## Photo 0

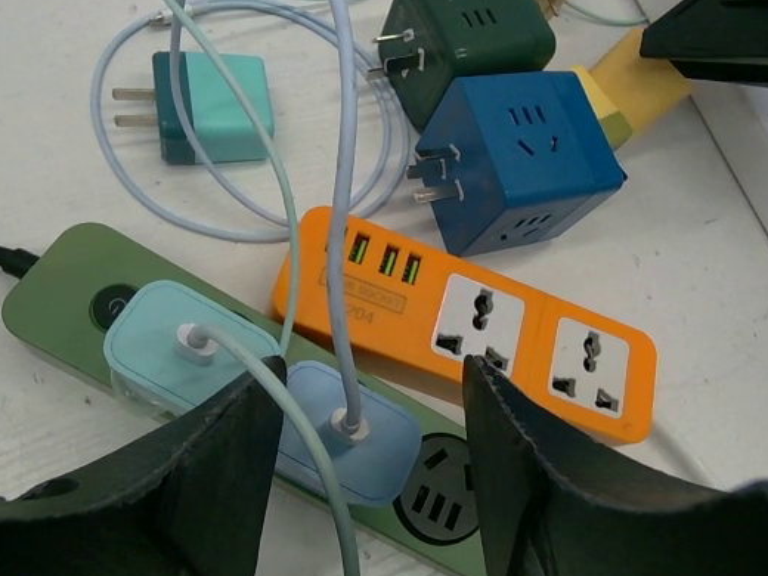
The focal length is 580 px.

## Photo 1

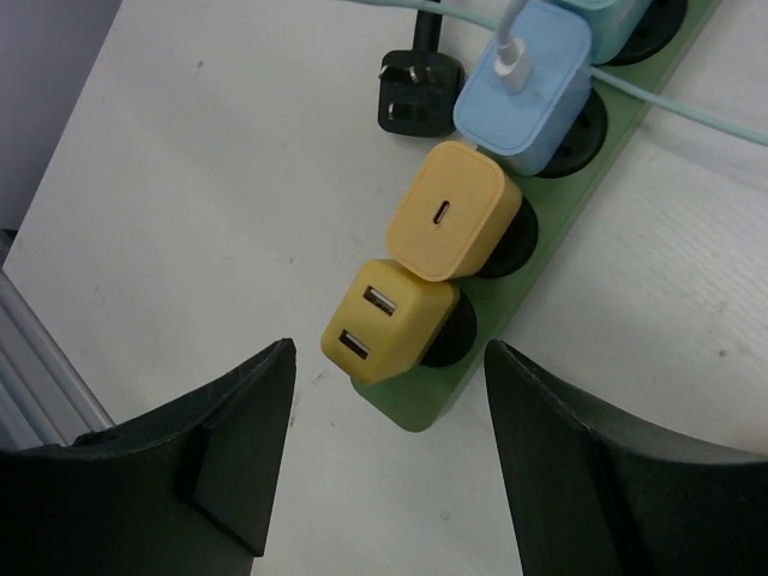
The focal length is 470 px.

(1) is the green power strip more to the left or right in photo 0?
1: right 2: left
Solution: 2
